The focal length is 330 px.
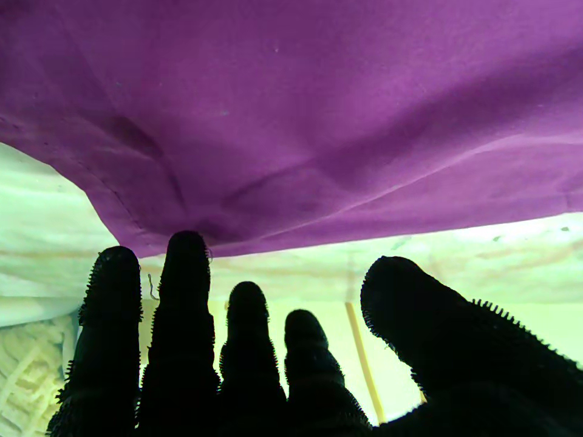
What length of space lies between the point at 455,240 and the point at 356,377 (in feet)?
1.067

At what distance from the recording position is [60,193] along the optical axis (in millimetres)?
140

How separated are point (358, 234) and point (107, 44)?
142mm

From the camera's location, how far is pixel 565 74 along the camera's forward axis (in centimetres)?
9.6

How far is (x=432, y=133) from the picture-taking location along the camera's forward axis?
0.335ft

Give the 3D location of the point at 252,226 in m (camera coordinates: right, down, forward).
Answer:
(-0.018, 0.004, 0.145)

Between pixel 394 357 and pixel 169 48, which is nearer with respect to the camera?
pixel 169 48

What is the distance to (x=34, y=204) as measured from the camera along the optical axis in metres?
0.148

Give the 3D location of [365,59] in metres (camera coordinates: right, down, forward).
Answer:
(0.017, -0.037, 0.079)

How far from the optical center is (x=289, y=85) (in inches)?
3.32

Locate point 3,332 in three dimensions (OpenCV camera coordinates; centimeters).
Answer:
(-35.5, 14.2, 36.7)

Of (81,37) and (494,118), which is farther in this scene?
(494,118)

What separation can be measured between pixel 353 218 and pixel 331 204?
39 millimetres

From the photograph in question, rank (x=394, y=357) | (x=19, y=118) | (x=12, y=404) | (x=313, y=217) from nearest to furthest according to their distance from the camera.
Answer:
(x=19, y=118) < (x=313, y=217) < (x=12, y=404) < (x=394, y=357)

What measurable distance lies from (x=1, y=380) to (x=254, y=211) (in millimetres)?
425

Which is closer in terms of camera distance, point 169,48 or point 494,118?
point 169,48

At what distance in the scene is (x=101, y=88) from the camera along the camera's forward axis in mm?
87

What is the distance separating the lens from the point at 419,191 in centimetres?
14.7

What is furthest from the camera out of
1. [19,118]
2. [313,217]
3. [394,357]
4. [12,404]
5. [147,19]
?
[394,357]

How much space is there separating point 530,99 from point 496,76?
2.0 cm

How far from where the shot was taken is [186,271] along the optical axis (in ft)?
0.329

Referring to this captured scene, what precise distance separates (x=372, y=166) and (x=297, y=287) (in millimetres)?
251

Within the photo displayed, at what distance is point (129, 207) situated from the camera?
13.5 cm
